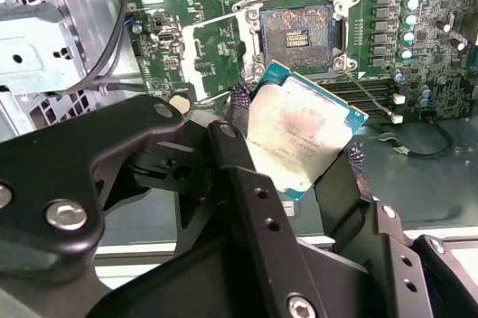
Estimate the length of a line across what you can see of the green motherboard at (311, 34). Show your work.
Actual span ≈ 28.0 cm
Edges: (130, 34), (461, 34)
Span in the image = 461 - 130 = 331 px
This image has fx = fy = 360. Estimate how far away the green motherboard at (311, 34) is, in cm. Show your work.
Depth = focal length · actual span / span in the image = 360 · 28.0 / 331 = 30.5 cm
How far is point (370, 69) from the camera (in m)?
0.317
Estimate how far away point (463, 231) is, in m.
0.225
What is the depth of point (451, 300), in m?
0.094
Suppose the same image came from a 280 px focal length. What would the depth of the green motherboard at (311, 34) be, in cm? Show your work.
Depth = focal length · actual span / span in the image = 280 · 28.0 / 331 = 23.7 cm
